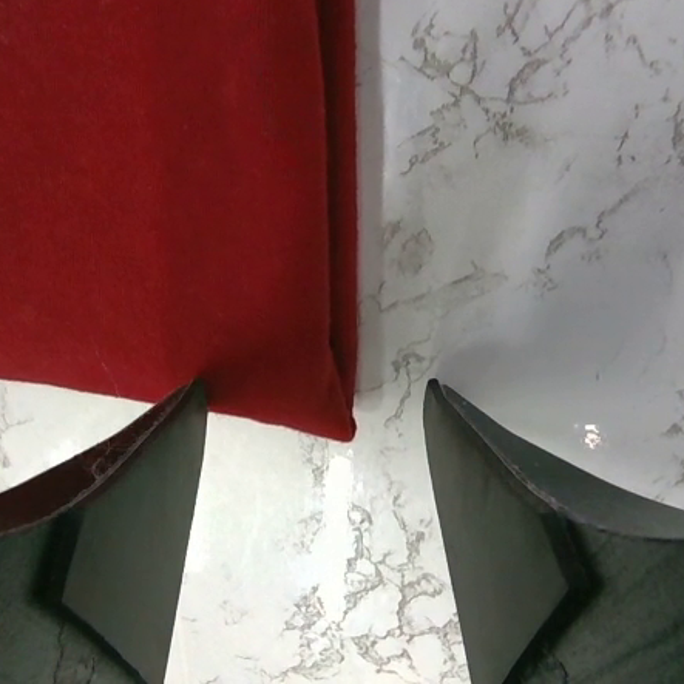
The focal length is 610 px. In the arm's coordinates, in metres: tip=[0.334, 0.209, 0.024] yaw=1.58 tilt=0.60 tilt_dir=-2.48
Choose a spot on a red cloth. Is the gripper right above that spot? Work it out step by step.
Red cloth: pixel (93, 142)
Where the gripper would land: (319, 392)
Offset right in the image ≈ -0.054 m
Offset up in the image ≈ 0.060 m
Image right, in the arm's axes = (cos(yaw), sin(yaw)) = (cos(1.58), sin(1.58)) = (-0.009, 1.000)
Image up, in the arm's axes = (-sin(yaw), cos(yaw)) = (-1.000, -0.009)
Move = offset right × image right + offset up × image up = -0.054 × (-0.009, 1.000) + 0.060 × (-1.000, -0.009) = (-0.060, -0.055) m
Target = tip + move = (0.334, 0.209) + (-0.060, -0.055) = (0.274, 0.154) m
Length of the move = √((-0.060)² + (-0.055)²) = 0.081 m
Lined up (within 0.02 m)? 0.081 ≥ 0.02, so no
